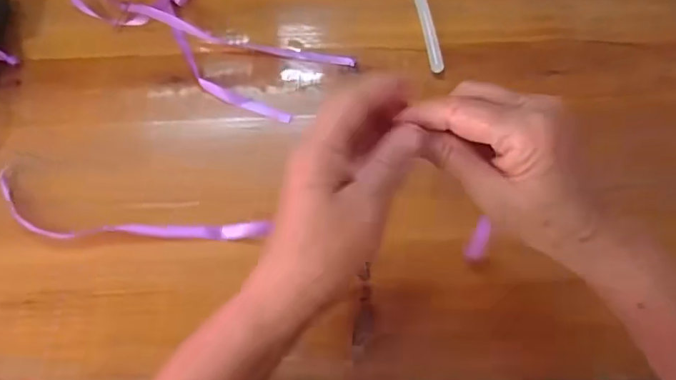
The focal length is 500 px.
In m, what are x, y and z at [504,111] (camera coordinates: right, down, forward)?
(0.086, -0.042, 0.261)

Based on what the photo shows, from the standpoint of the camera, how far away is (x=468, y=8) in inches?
20.20

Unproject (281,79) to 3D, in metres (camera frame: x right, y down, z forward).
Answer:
(-0.053, -0.104, 0.459)

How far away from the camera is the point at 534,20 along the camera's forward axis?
0.506 m

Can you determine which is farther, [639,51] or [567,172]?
[639,51]

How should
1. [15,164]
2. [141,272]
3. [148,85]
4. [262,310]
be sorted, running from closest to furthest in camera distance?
1. [262,310]
2. [141,272]
3. [15,164]
4. [148,85]

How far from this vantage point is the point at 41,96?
0.448m

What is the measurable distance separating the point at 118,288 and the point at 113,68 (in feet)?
0.731

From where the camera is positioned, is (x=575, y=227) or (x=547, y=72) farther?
(x=547, y=72)

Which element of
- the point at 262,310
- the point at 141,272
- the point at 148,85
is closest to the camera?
the point at 262,310

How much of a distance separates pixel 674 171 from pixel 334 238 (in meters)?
0.331

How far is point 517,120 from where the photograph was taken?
256mm

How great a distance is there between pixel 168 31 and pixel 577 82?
398 millimetres

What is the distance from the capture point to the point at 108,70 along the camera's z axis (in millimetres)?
466

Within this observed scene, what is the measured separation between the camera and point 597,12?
0.508 m

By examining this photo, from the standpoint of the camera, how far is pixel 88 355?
1.126 feet

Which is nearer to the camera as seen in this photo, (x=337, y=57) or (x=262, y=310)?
(x=262, y=310)

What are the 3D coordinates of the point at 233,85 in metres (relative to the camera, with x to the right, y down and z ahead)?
(-0.097, -0.097, 0.453)

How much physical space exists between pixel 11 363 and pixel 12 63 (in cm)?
28.4

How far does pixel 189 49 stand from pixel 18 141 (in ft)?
0.557

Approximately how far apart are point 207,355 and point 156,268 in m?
0.147

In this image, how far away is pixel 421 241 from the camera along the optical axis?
1.302 feet

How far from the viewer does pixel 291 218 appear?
9.71 inches
